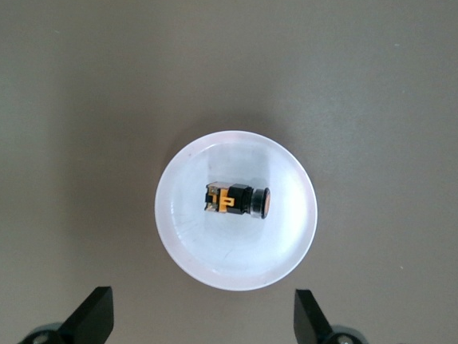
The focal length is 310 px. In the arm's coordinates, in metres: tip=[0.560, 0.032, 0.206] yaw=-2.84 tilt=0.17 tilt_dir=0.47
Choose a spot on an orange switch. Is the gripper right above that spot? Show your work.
Orange switch: at (237, 202)
Spot straight below the gripper: (242, 216)
Error right in the image ≈ -0.005 m
Error up in the image ≈ 0.017 m
Image right, in the arm's axes = (cos(yaw), sin(yaw)) = (cos(-2.84), sin(-2.84)) = (-0.955, -0.297)
Image up, in the arm's axes = (-sin(yaw), cos(yaw)) = (0.297, -0.955)
Move = error right × image right + error up × image up = -0.005 × (-0.955, -0.297) + 0.017 × (0.297, -0.955) = (0.010, -0.015) m
Goal = tip + move = (0.560, 0.032) + (0.010, -0.015) = (0.570, 0.017) m
Distance to move = √(0.010² + (-0.015)²) = 0.018 m
Lined up (within 0.02 m)? 0.018 < 0.02, so yes
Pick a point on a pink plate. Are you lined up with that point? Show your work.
Pink plate: at (209, 254)
Spot straight below the gripper: (242, 216)
Error right in the image ≈ -0.043 m
Error up in the image ≈ -0.056 m
Image right, in the arm's axes = (cos(yaw), sin(yaw)) = (cos(-2.84), sin(-2.84)) = (-0.955, -0.297)
Image up, in the arm's axes = (-sin(yaw), cos(yaw)) = (0.297, -0.955)
Move = error right × image right + error up × image up = -0.043 × (-0.955, -0.297) + (-0.056) × (0.297, -0.955) = (0.024, 0.066) m
Goal = tip + move = (0.560, 0.032) + (0.024, 0.066) = (0.584, 0.098) m
Distance to move = √(0.024² + 0.066²) = 0.070 m
Lined up (within 0.02 m)? 0.070 ≥ 0.02, so no
